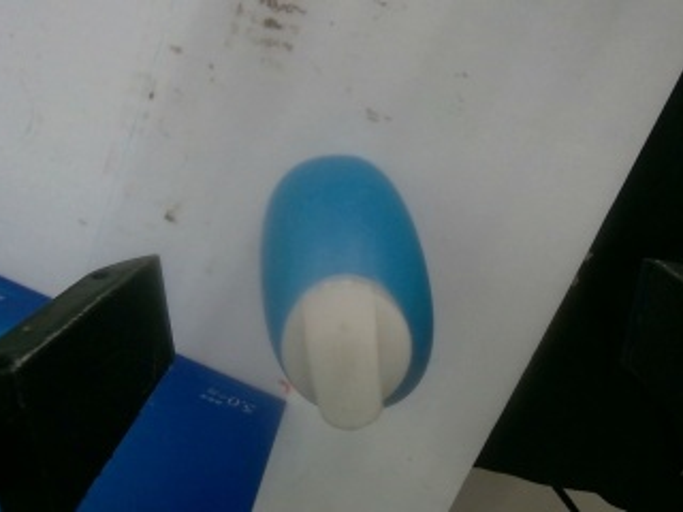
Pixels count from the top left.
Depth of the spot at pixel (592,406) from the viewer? 40.0 cm.
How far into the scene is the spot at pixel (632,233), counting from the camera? 39.0 cm, roughly.
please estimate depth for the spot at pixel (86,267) 31.0 cm, roughly.
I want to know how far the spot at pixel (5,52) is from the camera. That's 28.7 cm.
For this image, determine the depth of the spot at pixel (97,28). That's 28.3 cm.
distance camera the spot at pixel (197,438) Approximately 24.9 cm.
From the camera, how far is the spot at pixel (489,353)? Its depth is about 31.3 cm.
